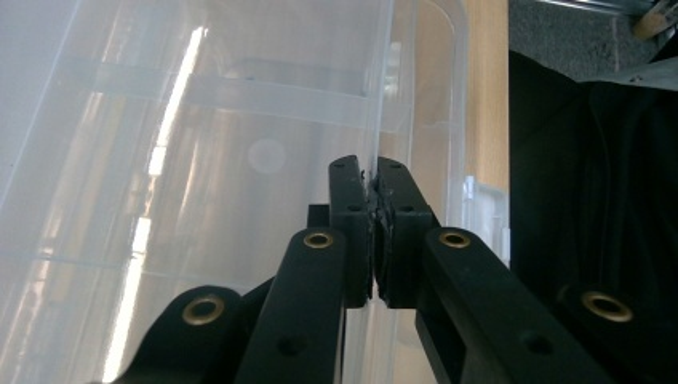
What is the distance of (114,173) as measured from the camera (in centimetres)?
25.1

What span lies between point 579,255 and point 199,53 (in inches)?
14.21

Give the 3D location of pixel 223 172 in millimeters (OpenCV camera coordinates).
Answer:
(-88, -15, 262)

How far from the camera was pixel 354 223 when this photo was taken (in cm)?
8.8

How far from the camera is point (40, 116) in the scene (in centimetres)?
25.1

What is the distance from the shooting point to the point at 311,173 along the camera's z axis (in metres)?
0.262

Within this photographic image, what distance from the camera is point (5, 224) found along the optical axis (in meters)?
0.233

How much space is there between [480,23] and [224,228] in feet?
0.998

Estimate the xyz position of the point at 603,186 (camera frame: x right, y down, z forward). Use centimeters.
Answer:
(23.1, -0.5, 30.1)

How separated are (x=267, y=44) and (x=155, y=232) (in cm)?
17.1

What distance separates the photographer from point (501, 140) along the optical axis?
0.307m

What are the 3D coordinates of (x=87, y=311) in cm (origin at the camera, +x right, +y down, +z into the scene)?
(-16.8, 7.9, 22.9)

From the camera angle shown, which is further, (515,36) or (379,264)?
(515,36)

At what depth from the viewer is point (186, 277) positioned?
0.239 meters

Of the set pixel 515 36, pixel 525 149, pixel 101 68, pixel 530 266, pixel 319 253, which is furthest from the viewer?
pixel 515 36

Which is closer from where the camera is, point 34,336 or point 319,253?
point 319,253

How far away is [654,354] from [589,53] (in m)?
1.336

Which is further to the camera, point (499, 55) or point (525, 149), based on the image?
point (525, 149)

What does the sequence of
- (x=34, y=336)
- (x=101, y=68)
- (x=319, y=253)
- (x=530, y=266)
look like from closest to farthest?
(x=319, y=253), (x=34, y=336), (x=101, y=68), (x=530, y=266)

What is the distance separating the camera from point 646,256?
27.1cm

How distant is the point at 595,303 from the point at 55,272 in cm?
29.5

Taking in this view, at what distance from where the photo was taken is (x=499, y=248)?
21.7 cm

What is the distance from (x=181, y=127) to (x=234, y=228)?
0.287 feet
